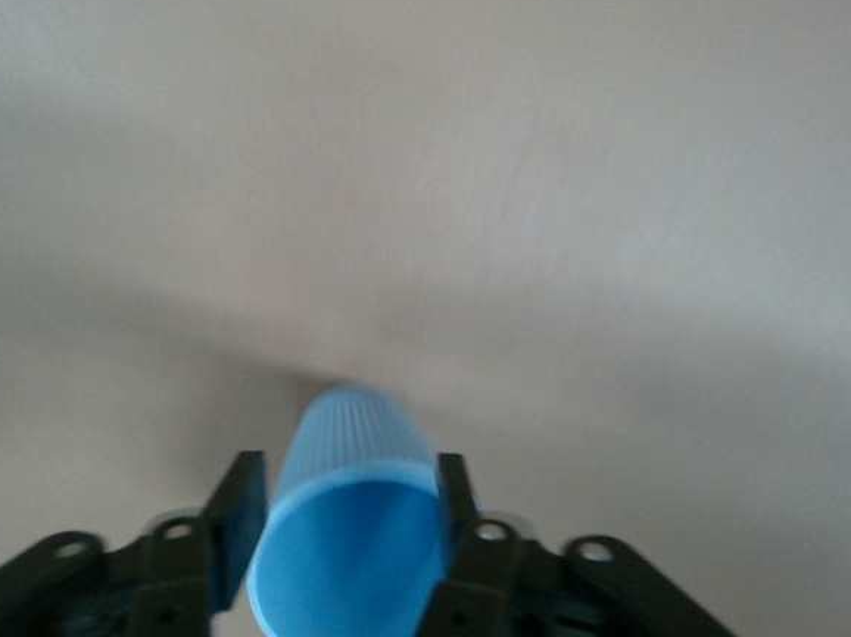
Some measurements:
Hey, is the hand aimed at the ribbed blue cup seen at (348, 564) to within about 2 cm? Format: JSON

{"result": false}

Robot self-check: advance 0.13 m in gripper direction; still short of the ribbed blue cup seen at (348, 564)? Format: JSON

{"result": false}

